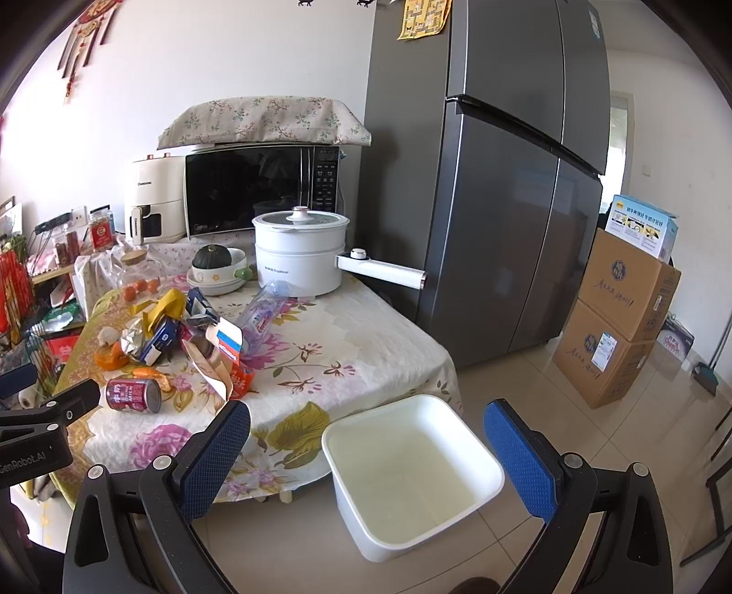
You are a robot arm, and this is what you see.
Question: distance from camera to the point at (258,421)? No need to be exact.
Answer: 0.34 metres

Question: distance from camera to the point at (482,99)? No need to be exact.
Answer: 0.45 metres

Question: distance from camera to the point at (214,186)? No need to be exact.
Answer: 0.63 metres

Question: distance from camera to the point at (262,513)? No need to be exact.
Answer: 0.47 metres

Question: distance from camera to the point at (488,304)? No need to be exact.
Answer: 0.79 metres

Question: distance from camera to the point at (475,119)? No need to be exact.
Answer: 0.48 metres

